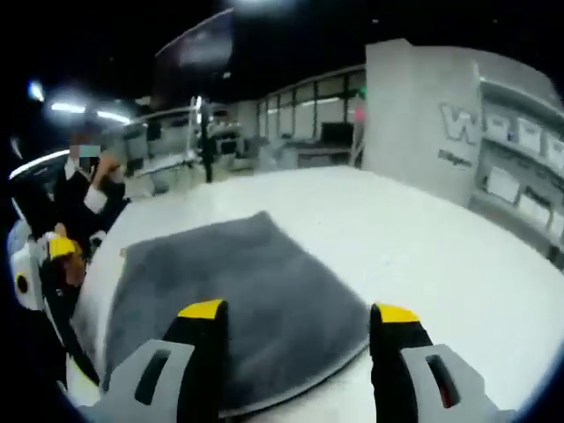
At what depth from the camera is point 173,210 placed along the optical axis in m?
0.49

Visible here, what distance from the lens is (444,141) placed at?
156.8 centimetres

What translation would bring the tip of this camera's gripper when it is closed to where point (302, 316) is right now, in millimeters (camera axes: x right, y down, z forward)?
(-1, 59, 73)

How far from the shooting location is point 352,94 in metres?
2.95

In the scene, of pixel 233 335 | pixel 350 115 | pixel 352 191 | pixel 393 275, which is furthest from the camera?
pixel 350 115

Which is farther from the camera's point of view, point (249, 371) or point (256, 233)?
point (256, 233)

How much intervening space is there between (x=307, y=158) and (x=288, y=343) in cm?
223.0

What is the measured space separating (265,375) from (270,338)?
0.153ft

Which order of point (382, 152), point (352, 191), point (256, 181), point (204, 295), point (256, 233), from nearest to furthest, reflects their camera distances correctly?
point (204, 295)
point (256, 233)
point (352, 191)
point (256, 181)
point (382, 152)

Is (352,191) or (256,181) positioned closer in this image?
(352,191)

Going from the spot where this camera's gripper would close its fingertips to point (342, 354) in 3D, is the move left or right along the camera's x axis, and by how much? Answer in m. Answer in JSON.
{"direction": "right", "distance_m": 0.038}

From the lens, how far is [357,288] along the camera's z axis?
0.24 meters

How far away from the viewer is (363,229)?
391 millimetres

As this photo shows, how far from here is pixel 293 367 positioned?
0.14 meters

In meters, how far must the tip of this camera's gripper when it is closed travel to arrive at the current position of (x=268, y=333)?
0.10

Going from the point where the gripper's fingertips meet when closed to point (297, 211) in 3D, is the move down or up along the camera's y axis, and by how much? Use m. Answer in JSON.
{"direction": "up", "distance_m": 0.078}

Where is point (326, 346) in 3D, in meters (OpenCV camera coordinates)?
(0.033, 0.131, 0.161)

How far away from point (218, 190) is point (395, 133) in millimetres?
2381

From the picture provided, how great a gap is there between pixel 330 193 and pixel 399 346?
0.57m

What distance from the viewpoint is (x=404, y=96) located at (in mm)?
1718

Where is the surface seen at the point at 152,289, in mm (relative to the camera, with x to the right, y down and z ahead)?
(-205, 100, 200)

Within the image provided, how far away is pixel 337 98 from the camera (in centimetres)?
325.7

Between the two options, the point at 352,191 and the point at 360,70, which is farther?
the point at 360,70

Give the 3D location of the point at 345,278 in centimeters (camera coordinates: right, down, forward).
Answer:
(7.4, 8.6, 25.8)

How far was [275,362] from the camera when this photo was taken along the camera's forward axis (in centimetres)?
14.4

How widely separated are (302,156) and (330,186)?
1.63m

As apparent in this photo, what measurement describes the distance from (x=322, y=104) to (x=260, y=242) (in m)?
4.28
